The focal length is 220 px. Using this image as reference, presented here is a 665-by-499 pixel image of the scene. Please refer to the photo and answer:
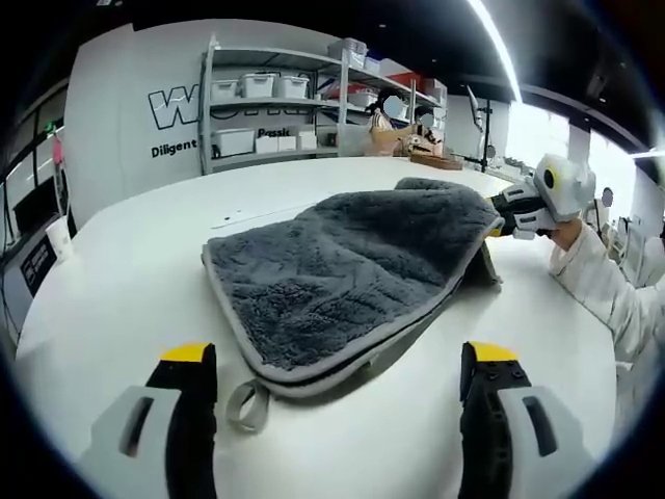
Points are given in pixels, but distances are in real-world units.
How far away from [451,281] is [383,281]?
0.062 m

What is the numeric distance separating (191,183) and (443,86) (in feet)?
18.682

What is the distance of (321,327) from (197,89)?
274.0 cm

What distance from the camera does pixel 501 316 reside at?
0.530 feet

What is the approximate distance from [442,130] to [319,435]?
17.368ft

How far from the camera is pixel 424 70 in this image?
3411 millimetres

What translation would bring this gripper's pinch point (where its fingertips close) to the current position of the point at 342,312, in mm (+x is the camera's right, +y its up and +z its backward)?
(6, 10, -14)

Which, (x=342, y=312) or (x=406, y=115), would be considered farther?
(x=406, y=115)

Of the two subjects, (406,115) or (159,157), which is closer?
(159,157)

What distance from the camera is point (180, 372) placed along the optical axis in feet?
0.209

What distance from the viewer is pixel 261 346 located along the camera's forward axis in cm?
11.7

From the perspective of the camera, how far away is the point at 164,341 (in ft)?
0.407

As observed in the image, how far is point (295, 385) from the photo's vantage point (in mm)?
103

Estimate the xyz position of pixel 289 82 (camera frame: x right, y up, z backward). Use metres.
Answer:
(-0.465, 1.642, -1.669)

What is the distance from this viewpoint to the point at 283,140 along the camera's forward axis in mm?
2193

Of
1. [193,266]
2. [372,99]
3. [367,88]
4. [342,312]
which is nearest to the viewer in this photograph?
[342,312]

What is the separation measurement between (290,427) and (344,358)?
53 millimetres

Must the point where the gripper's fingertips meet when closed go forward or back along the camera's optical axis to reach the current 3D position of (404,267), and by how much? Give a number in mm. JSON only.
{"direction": "forward", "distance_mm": 59}

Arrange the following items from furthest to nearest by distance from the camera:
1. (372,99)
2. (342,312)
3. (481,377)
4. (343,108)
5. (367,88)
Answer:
(367,88) → (372,99) → (343,108) → (342,312) → (481,377)

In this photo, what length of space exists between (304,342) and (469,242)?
0.490 ft

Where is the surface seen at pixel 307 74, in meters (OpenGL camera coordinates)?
(-0.403, 2.386, -2.275)

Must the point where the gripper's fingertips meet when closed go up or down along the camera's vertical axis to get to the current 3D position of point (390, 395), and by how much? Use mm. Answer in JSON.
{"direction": "down", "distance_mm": 38}

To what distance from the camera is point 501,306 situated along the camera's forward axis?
17.3 centimetres

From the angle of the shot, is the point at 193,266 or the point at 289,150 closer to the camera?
the point at 193,266

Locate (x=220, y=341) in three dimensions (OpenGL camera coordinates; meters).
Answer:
(-0.086, -0.068, -0.137)

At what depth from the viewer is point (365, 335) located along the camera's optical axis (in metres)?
0.127

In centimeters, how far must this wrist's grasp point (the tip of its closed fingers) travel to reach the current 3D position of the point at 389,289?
5.7
